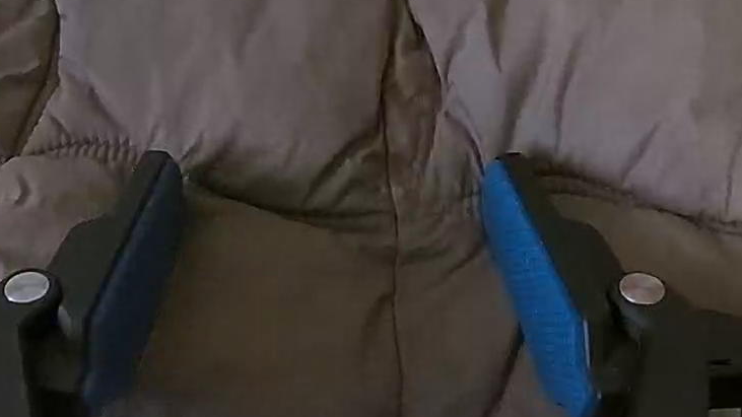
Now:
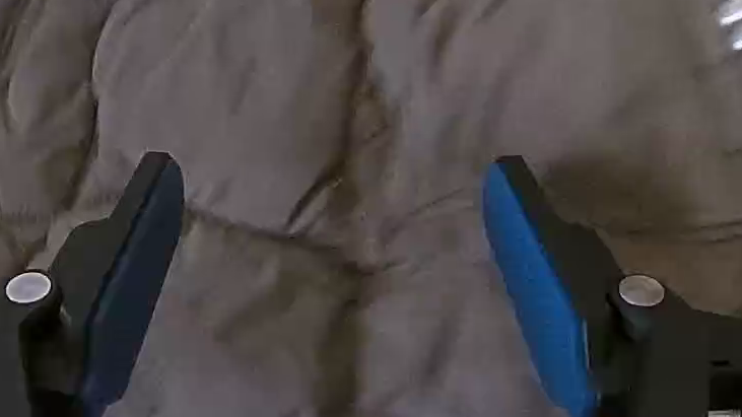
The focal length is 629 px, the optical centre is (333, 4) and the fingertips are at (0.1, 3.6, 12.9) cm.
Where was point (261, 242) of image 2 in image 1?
[273, 219]
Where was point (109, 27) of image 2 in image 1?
out of view
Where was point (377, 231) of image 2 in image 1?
[420, 211]
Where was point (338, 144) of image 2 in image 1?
[372, 101]
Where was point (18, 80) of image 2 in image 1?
out of view
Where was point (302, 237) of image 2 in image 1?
[326, 215]
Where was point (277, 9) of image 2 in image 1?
out of view
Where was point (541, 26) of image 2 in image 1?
out of view
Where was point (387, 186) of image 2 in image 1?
[434, 155]
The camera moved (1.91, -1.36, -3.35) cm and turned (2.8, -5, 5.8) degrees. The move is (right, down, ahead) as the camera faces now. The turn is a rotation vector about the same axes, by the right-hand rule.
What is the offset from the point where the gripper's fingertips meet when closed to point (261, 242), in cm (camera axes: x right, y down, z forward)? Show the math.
Same point in image 1: (273, 219)
Lens distortion: small
Corrected for the turn = (273, 219) rotated by (-2.8, 5, -5.8) degrees = (351, 255)
Disparity in x = 351 − 261 = 90 px
Pixels from centre = 351 − 333 = 18 px
Depth = (focal length × move right − pixels from centre × move ahead) ÷ disparity = (629 × 1.91 − 18 × (-3.35)) ÷ 90 = (1201.39 − (-60.3)) ÷ 90 = 1261.69 ÷ 90 = 14.0 cm
Right of the camera ≈ -1.7 cm
Down from the camera ≈ 5.6 cm
Offset = (right, down, depth) − fingertips = (-1.7, 5.6, 14.0) − (0.1, 3.6, 12.9) = (-1.8, 2.0, 1.1) cm
Would the fingertips close on that exact spot? no
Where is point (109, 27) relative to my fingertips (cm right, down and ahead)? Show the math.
Same point in image 1: out of view, so can't triangulate
Depth by eye ≈ 21.1 cm
Right of the camera ≈ -7.9 cm
Down from the camera ≈ 0.8 cm
Offset = (right, down, depth) − fingertips = (-7.9, 0.8, 21.1) − (0.1, 3.6, 12.9) = (-8.0, -2.8, 8.2) cm
Would the fingertips close on that exact spot? no
